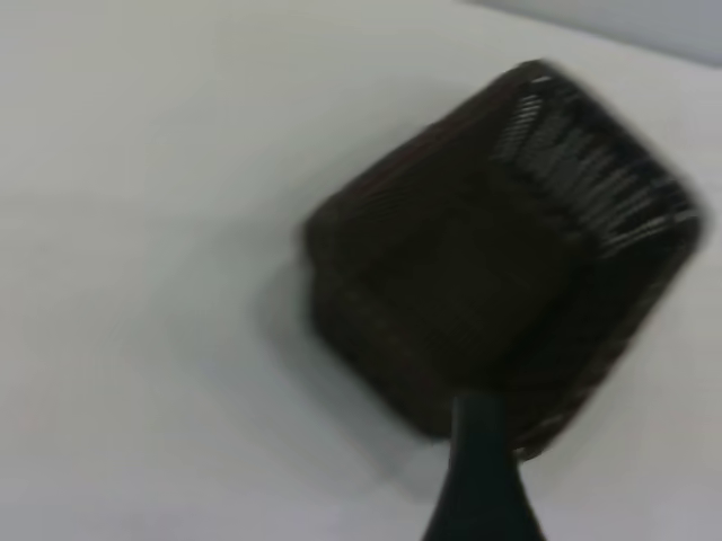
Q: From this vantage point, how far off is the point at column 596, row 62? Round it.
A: about 75cm
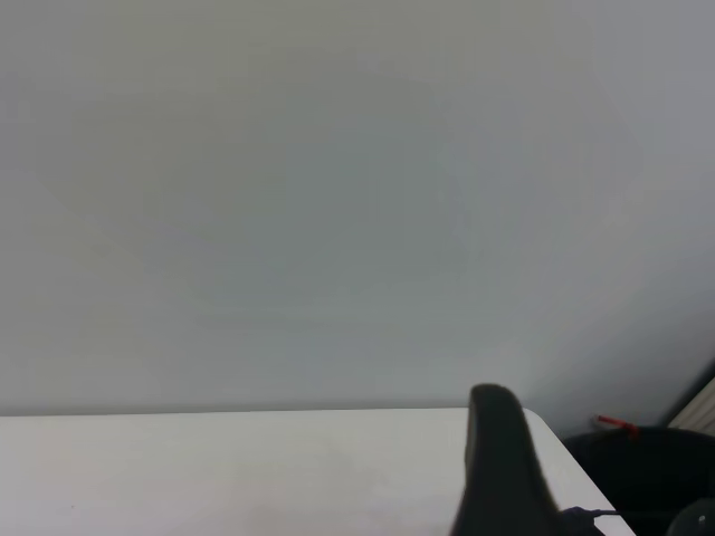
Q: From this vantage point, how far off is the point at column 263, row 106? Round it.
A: about 57cm
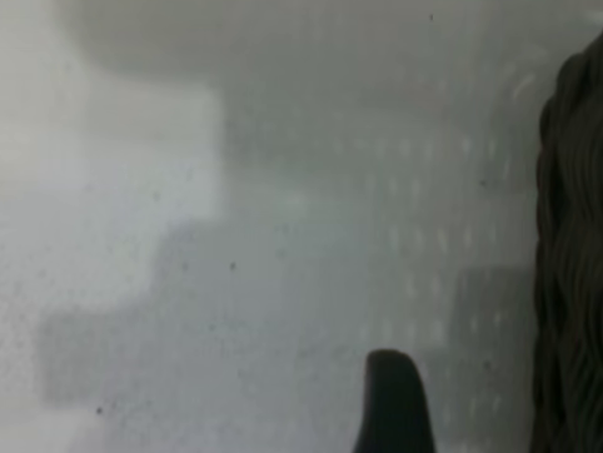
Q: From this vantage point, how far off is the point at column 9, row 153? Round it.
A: about 17cm
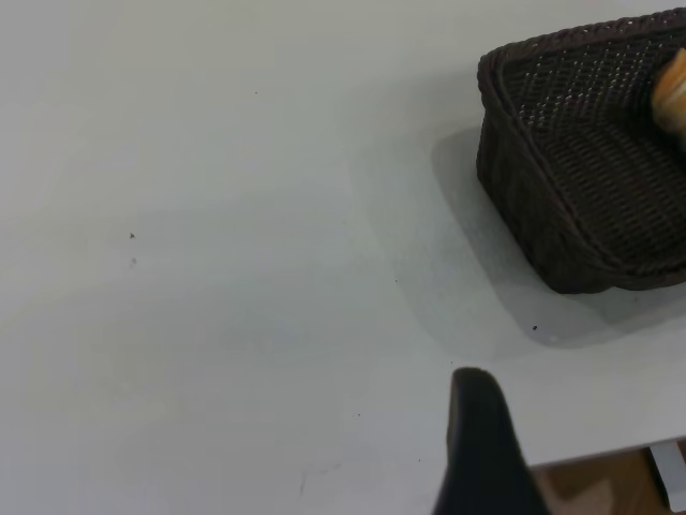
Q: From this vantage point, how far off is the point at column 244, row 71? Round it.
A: about 56cm
